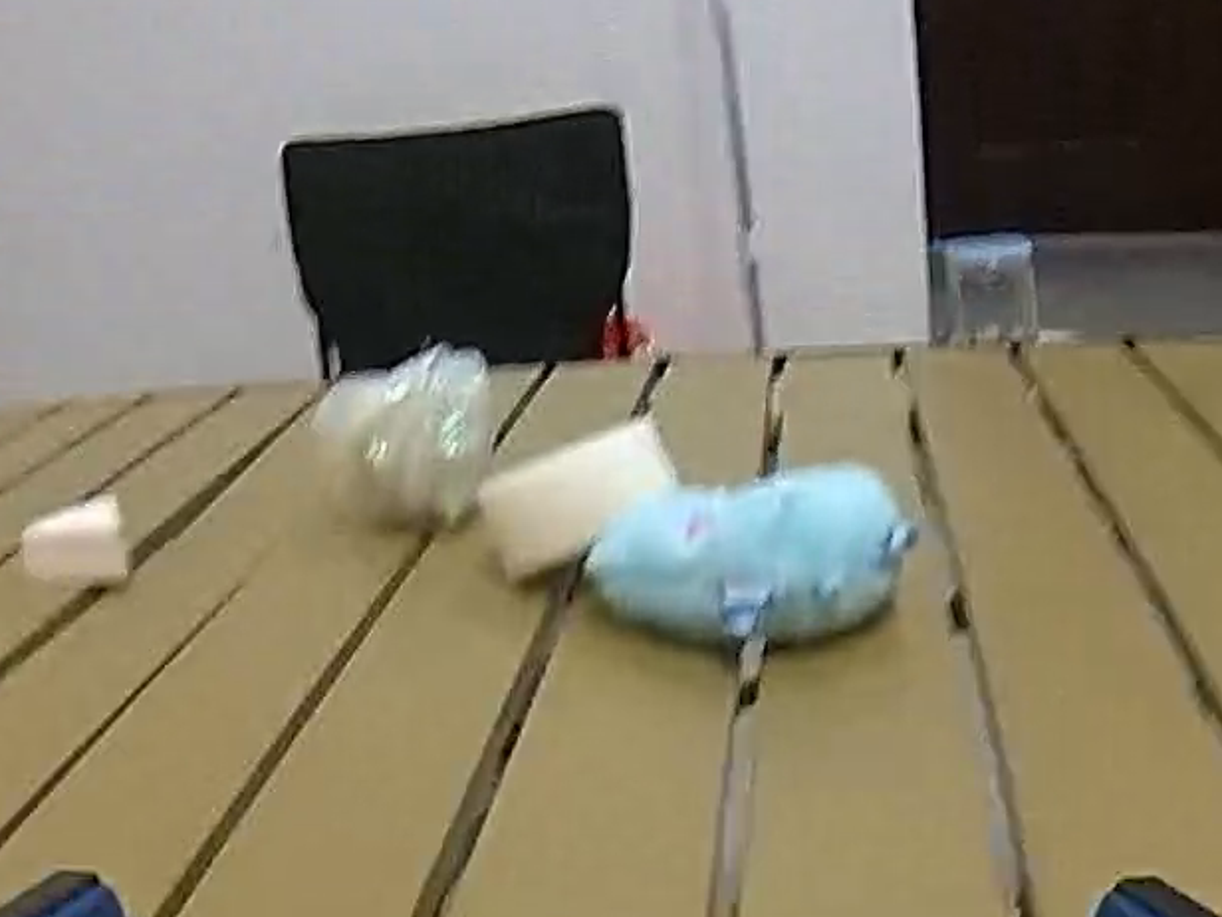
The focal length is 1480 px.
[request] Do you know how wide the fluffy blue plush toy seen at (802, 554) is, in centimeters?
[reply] 4.3 cm
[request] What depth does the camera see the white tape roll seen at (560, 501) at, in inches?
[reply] Looks like 17.4 in.
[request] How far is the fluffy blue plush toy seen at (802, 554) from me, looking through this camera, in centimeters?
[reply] Estimated at 38.7 cm.
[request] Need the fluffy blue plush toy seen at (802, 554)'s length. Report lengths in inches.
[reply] 3.6 in.
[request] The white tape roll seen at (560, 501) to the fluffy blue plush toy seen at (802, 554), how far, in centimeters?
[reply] I get 8.8 cm.
